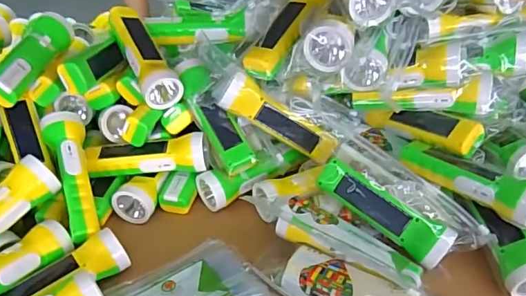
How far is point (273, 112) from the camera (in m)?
0.582
